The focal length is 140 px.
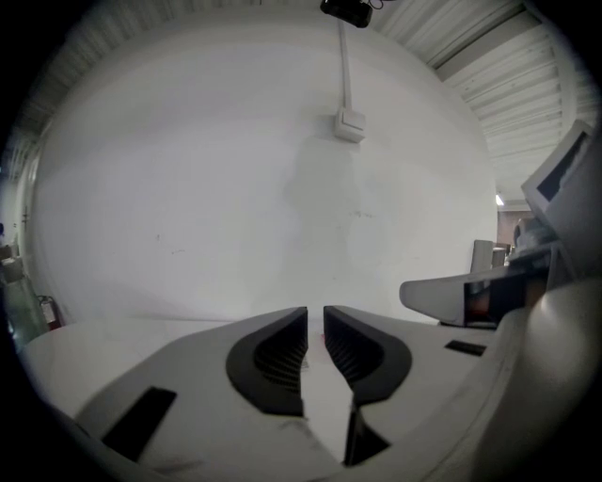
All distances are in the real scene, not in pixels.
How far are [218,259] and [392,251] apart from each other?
0.501 m

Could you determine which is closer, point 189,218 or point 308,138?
point 189,218

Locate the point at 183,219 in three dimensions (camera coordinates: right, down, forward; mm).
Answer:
(-309, -49, 289)

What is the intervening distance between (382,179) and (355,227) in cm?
18.5

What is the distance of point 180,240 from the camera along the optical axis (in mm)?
288

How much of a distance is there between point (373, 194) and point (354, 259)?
201mm

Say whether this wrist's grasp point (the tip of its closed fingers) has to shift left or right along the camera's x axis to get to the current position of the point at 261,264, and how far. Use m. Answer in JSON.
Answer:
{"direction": "left", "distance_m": 0.117}

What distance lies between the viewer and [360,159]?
0.372 m

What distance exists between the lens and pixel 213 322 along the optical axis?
29.4 cm

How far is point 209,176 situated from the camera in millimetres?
295

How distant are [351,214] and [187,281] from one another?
471 millimetres

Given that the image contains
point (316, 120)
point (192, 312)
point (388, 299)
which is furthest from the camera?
point (388, 299)

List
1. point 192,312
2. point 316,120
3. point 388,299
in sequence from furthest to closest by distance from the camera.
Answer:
1. point 388,299
2. point 316,120
3. point 192,312

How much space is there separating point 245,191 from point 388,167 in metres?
0.440

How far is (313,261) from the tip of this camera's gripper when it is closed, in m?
0.250

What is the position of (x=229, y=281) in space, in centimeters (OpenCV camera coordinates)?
(-19.2, 10.4, 31.7)

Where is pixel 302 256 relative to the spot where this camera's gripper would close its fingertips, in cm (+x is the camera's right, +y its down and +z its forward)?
(-1.9, -0.9, 24.3)

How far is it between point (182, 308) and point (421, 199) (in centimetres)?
84.9

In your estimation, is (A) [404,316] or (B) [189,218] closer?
(B) [189,218]

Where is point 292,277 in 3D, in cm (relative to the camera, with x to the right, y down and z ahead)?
(-3.7, 9.7, 34.9)

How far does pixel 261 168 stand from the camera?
32.1 cm

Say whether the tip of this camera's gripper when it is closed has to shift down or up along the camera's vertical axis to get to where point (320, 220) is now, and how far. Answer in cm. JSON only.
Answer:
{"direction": "up", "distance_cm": 10.0}

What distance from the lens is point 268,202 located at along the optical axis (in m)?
0.331

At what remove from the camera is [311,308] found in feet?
1.177

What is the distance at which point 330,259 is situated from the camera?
0.369 meters

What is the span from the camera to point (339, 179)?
0.362 meters

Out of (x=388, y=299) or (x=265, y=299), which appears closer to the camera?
(x=265, y=299)
